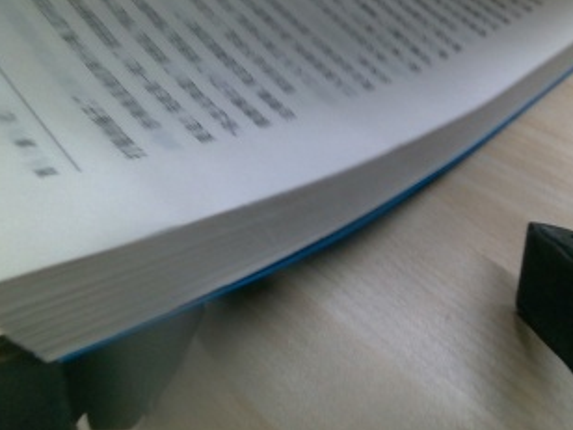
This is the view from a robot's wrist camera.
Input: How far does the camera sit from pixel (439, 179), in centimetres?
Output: 12.0 centimetres
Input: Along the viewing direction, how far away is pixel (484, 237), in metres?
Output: 0.109 metres
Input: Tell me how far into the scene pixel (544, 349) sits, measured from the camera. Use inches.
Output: 3.7 inches
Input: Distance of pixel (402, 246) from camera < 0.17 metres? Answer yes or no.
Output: yes
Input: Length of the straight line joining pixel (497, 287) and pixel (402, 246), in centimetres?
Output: 2.7 centimetres
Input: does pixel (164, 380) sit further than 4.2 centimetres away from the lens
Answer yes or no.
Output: yes
